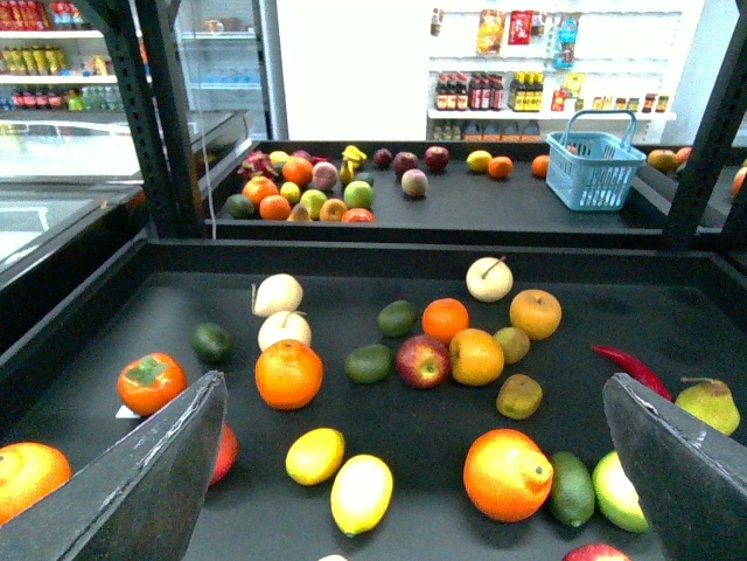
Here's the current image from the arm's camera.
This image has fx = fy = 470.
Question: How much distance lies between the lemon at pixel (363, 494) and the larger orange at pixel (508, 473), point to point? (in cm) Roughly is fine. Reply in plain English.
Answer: Straight-line distance, the lemon at pixel (363, 494) to the larger orange at pixel (508, 473): 16 cm.

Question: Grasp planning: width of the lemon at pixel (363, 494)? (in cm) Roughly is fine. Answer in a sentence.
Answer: The lemon at pixel (363, 494) is roughly 7 cm across.

